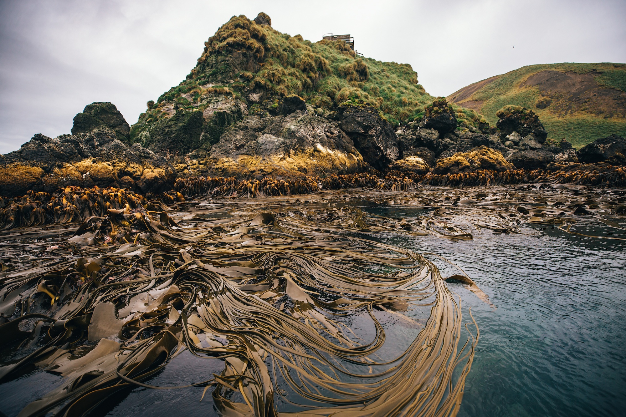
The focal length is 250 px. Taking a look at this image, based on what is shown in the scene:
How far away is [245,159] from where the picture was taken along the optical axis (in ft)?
34.2

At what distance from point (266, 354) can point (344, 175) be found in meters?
10.4

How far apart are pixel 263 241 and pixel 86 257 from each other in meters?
1.42

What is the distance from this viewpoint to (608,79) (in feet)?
116

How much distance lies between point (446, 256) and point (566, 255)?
0.89 meters

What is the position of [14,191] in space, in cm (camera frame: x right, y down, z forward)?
(-559, -31, 460)

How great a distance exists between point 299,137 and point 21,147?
8362 millimetres

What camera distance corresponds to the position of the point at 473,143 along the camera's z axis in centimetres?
1370

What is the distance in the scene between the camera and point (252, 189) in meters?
7.75

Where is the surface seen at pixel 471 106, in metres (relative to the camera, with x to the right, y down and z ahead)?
(28.42, -18.39, 44.06)

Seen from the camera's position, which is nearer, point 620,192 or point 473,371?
point 473,371

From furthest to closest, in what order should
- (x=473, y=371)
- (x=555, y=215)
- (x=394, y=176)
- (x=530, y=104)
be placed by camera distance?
(x=530, y=104), (x=394, y=176), (x=555, y=215), (x=473, y=371)

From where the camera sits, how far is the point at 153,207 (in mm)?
4645

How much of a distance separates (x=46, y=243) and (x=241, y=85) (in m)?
15.3

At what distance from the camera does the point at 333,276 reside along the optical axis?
1.80m

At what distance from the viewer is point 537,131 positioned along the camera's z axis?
54.7ft

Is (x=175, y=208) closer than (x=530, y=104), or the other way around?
(x=175, y=208)

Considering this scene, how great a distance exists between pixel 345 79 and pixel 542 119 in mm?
30650

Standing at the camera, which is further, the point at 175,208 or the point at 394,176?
the point at 394,176

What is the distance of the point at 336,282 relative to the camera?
1737 millimetres

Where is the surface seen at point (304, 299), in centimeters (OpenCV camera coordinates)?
(-5, 56, 150)

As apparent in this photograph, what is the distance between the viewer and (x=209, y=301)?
144 centimetres

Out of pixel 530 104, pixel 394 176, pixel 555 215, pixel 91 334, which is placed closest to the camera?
pixel 91 334
